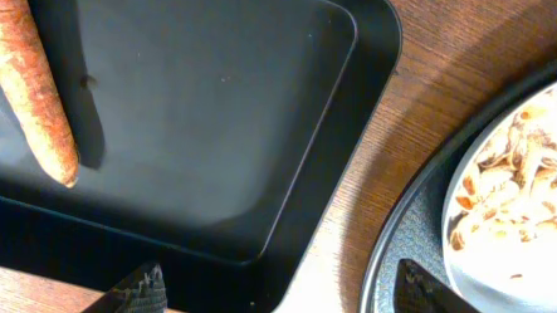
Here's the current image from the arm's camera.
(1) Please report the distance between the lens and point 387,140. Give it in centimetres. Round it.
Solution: roughly 24 cm
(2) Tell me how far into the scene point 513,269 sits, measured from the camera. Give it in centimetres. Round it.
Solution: roughly 27 cm
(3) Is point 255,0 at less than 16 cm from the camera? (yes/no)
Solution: no
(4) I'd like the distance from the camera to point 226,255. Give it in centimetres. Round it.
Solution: roughly 26 cm
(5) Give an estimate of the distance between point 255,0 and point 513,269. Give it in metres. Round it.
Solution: roughly 0.24 m
